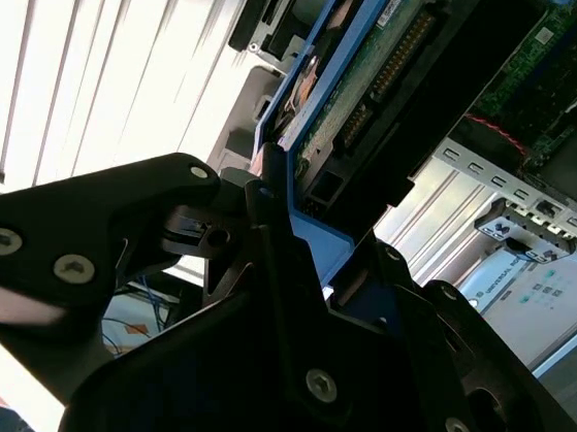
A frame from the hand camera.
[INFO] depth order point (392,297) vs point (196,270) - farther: point (196,270)
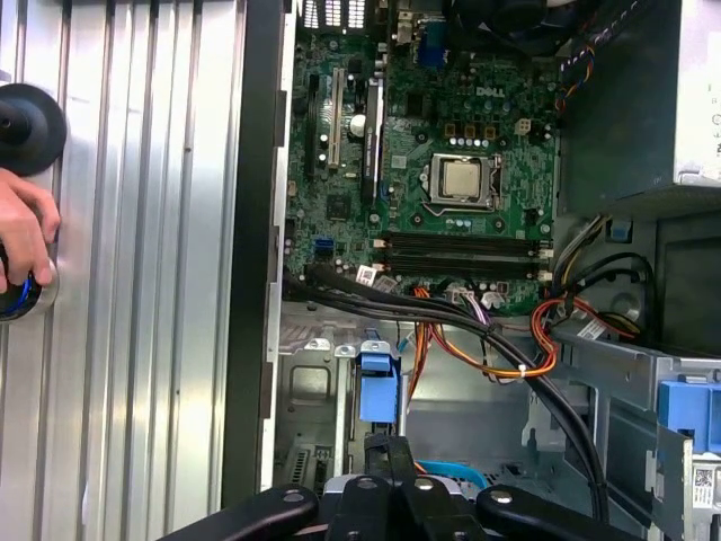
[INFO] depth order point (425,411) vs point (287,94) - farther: point (425,411)
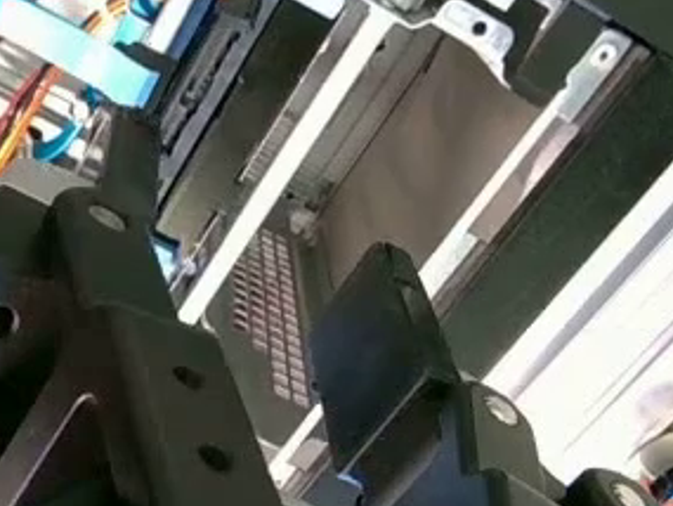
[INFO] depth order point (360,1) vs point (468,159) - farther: point (468,159)
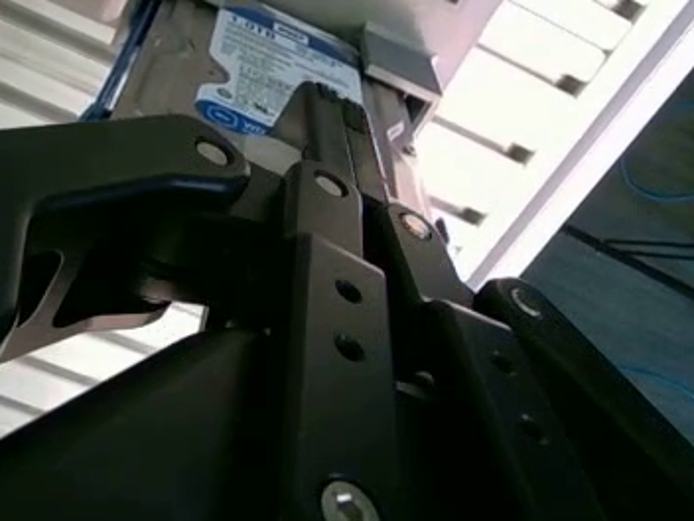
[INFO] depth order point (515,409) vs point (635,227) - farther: point (635,227)
